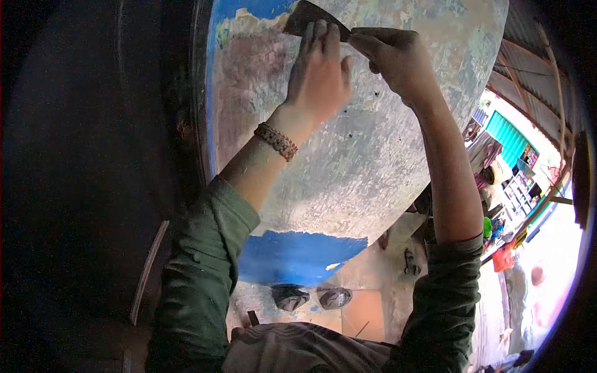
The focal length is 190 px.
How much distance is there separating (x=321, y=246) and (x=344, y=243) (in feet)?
0.314

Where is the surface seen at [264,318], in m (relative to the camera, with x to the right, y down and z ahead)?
(-0.197, 0.924, 1.029)

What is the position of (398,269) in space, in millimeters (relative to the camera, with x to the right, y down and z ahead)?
(992, 849, 1494)

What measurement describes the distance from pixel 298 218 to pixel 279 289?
0.908m

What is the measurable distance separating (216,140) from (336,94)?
296 mm

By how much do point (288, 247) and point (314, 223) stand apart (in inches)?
8.56

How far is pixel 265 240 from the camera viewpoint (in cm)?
72.7

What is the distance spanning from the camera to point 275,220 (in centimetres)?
61.2

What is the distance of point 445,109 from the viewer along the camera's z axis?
134 millimetres

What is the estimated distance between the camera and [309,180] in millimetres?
483

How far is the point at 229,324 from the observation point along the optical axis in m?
0.973

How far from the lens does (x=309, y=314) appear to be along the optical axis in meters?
1.112

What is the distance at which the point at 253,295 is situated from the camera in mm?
1157

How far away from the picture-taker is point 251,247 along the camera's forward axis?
0.786m

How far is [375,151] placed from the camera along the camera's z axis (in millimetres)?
413

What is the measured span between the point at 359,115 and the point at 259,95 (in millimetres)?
198

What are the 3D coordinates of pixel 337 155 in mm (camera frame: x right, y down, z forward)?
(100, -56, 428)
